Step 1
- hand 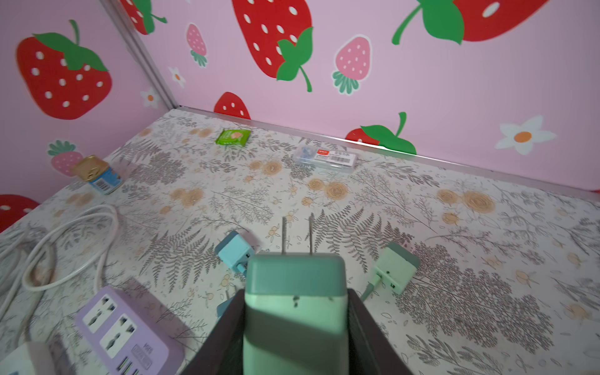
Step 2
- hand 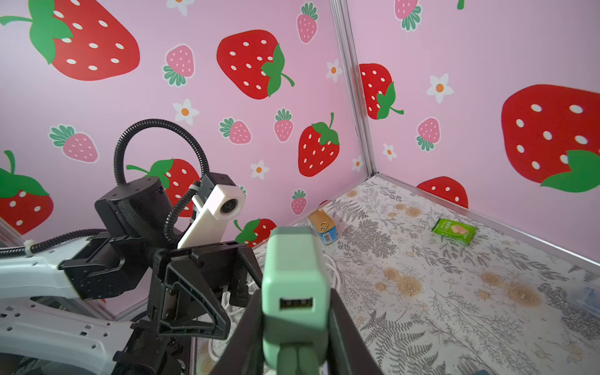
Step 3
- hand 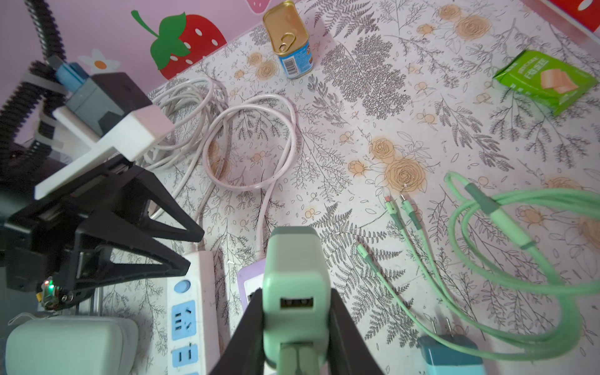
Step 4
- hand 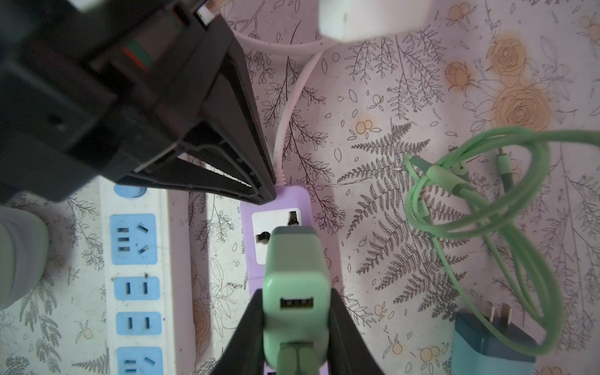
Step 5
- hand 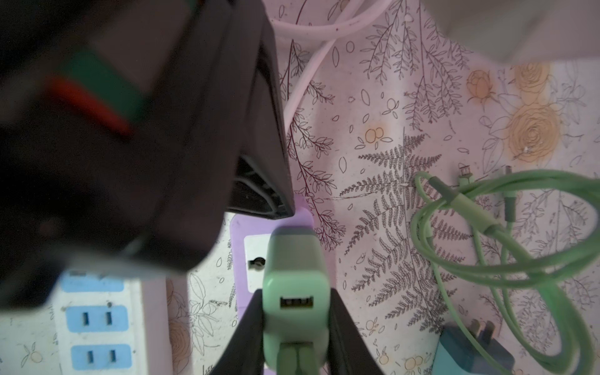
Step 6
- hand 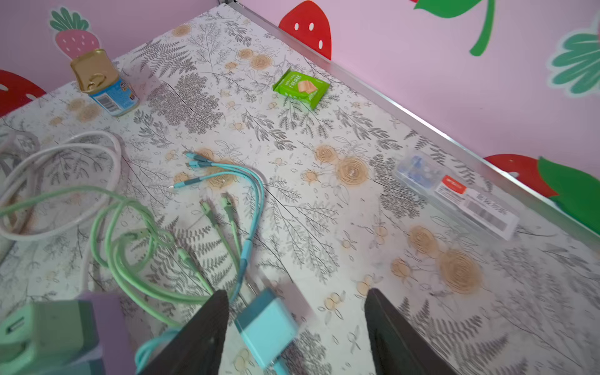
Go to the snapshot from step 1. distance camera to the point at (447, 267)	10.7 inches
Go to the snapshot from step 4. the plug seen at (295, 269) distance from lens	3.1 inches
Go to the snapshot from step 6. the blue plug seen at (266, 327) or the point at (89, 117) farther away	the point at (89, 117)
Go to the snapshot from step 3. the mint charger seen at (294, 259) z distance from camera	3.3 inches
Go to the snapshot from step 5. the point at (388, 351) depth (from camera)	6.9 inches
